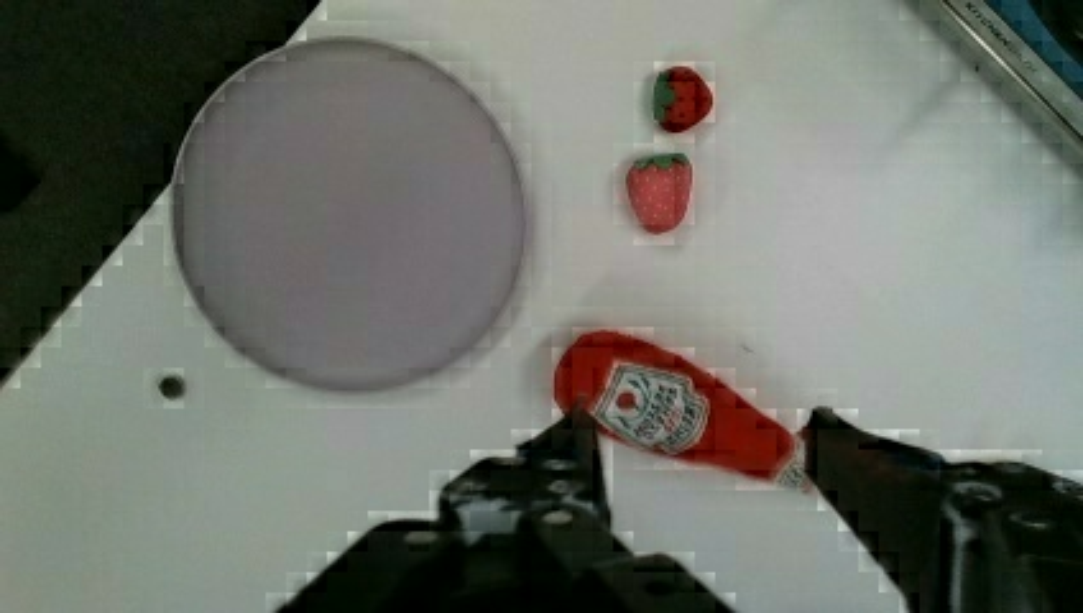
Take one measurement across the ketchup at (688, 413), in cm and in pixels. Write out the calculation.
True size: about 6.2 cm
Opposite edges: (669, 457), (707, 373)
Size in the image = sqrt((707 - 669)^2 + (457 - 373)^2) = 92 px
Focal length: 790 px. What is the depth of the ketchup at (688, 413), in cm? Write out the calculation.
Depth = focal length * true size / size in the image = 790 * 6.2 / 92 = 53.2 cm
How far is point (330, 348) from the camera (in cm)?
52.9
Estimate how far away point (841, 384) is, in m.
0.560
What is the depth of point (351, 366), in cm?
52.9
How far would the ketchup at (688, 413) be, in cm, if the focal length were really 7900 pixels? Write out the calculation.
Depth = focal length * true size / size in the image = 7900 * 6.2 / 92 = 532.4 cm
